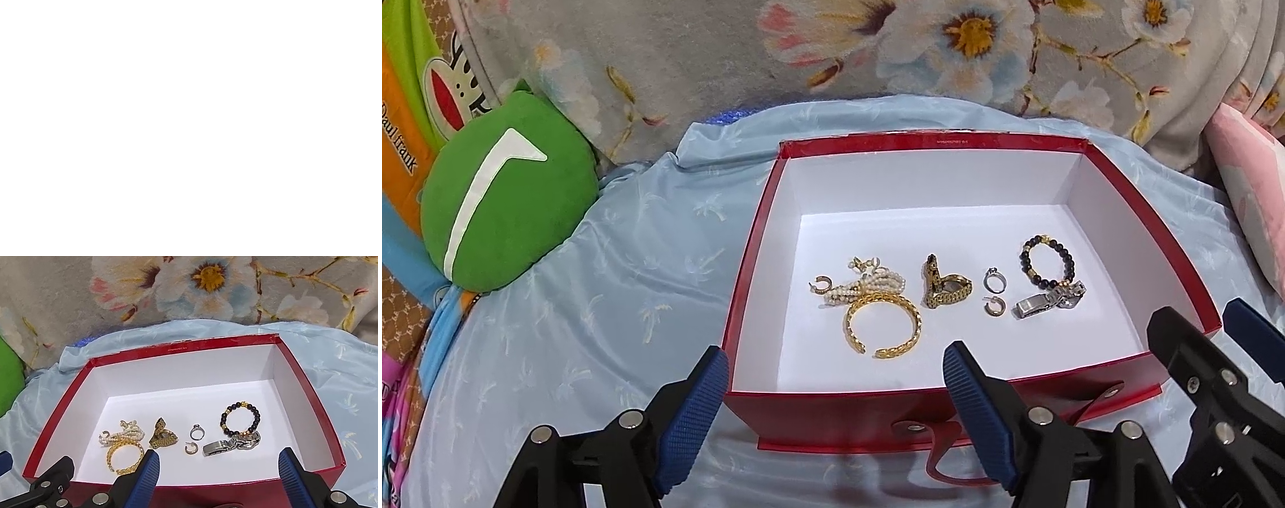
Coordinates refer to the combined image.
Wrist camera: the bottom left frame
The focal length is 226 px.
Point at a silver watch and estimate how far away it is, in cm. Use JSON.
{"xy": [232, 446], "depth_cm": 28.9}
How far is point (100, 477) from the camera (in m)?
0.27
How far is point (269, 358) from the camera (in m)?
0.37
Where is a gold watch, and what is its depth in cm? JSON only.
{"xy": [162, 436], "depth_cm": 30.9}
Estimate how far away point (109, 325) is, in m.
0.47
